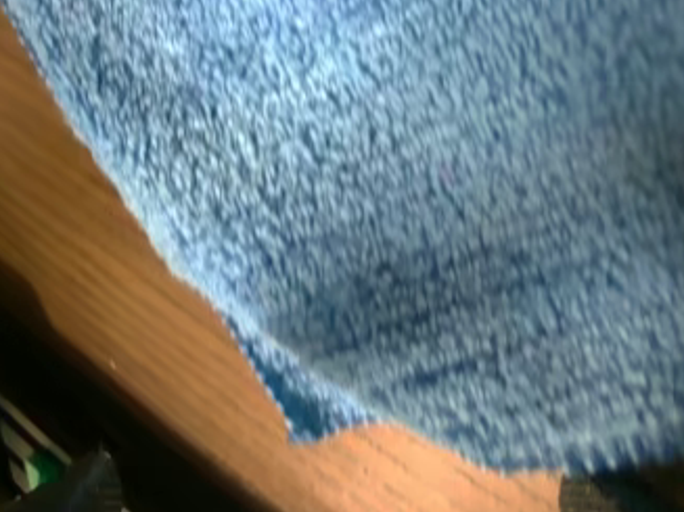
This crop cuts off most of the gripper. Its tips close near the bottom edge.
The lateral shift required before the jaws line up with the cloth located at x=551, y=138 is 0.025 m to the right.
